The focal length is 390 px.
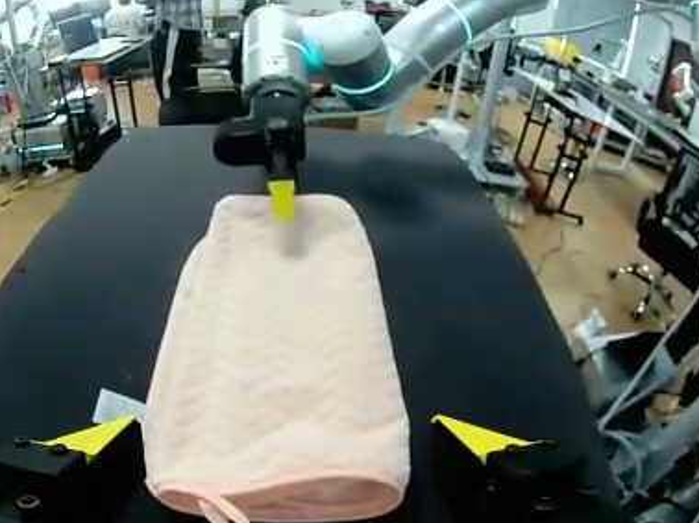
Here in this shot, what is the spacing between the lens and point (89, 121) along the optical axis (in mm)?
1878

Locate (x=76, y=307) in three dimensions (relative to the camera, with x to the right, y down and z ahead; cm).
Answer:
(-27.7, 4.7, 32.9)

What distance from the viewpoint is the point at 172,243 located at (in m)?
0.428

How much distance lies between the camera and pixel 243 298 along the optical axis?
34.5cm

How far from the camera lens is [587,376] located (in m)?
0.977

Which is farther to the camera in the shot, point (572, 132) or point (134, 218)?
point (572, 132)

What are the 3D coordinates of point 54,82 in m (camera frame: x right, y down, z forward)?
(-1.927, -1.273, 1.893)

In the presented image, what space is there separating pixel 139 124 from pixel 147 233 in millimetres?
2485

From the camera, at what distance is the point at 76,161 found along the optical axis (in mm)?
1851

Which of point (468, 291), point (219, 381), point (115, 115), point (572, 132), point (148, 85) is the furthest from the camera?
point (148, 85)

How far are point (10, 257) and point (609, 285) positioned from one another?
114.92 inches

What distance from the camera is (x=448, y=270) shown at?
1.509 feet

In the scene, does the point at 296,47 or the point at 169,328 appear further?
the point at 296,47

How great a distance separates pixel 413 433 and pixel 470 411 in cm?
6.1

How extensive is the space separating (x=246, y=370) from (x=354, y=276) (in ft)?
0.468

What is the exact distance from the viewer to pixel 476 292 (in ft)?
1.439

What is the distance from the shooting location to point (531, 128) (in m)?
3.015
